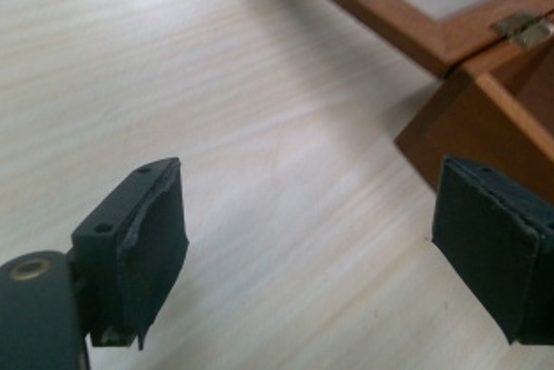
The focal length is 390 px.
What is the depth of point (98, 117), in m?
0.152
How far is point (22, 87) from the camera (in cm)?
15.2
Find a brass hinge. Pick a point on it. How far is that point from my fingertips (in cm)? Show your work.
Where the fingertips would meet: at (305, 183), depth ≈ 11.4 cm
Brass hinge: at (526, 29), depth ≈ 14.6 cm
Ahead = object depth − fingertip depth = 14.6 − 11.4 = 3.2 cm
Right of the fingertips ≈ 8.8 cm
Down from the fingertips ≈ -5.7 cm
Total distance = √(ahead² + right² + down²) = √(3.2² + 8.8² + (-5.7)²) = 11.0 cm
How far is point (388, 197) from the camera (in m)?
0.159
